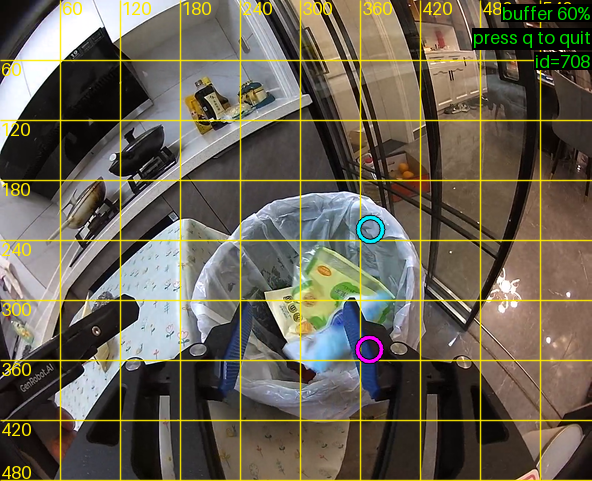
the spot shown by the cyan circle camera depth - 0.266 meters
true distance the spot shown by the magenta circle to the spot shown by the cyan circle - 0.206 meters
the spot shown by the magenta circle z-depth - 0.078 meters
